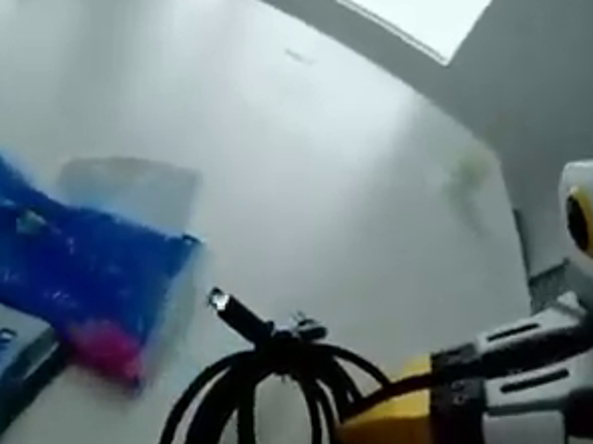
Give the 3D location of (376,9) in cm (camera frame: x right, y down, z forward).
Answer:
(42.7, -115.8, 206.7)

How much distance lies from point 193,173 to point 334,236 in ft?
0.409

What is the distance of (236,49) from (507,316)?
0.560m

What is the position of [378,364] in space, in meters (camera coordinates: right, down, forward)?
(0.054, 0.091, 0.263)

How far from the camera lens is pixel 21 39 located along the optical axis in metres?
0.411

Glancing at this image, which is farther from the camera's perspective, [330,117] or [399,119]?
[399,119]

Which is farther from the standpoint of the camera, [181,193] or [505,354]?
[181,193]

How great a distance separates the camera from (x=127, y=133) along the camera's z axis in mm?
338

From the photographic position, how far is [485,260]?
1.562 feet

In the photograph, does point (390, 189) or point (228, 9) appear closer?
point (390, 189)

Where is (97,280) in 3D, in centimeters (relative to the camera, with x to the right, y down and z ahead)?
(-9.2, 2.4, 18.1)

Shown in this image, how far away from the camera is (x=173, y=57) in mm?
521

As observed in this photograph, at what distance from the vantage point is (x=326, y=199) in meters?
0.395

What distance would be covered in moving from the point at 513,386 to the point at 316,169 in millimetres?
332

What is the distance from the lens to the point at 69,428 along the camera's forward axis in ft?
0.485

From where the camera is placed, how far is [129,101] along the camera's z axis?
382 mm

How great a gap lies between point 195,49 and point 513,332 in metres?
0.567

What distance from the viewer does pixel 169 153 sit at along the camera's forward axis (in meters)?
0.339

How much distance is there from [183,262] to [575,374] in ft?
0.562

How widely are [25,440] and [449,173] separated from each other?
66.5cm

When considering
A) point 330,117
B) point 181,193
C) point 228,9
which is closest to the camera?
point 181,193

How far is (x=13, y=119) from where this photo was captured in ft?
0.947

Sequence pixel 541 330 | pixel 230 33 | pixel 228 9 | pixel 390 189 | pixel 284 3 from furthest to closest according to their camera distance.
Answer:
pixel 284 3
pixel 228 9
pixel 230 33
pixel 390 189
pixel 541 330
